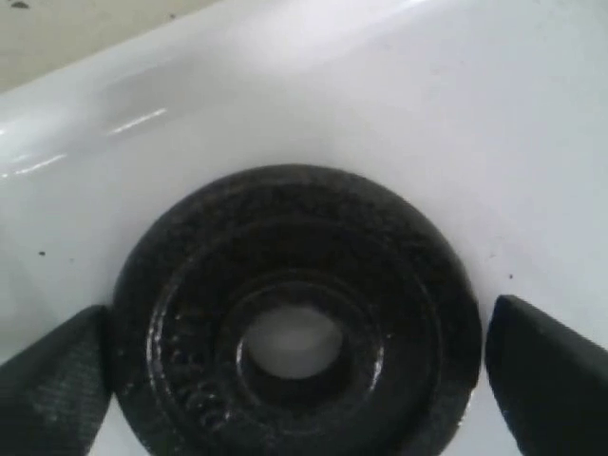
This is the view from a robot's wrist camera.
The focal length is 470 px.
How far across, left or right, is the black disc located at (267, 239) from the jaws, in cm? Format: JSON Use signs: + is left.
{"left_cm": 0.7}
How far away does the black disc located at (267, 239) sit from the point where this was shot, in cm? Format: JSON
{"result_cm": 10.1}
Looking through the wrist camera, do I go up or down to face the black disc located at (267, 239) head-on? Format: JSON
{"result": "up"}
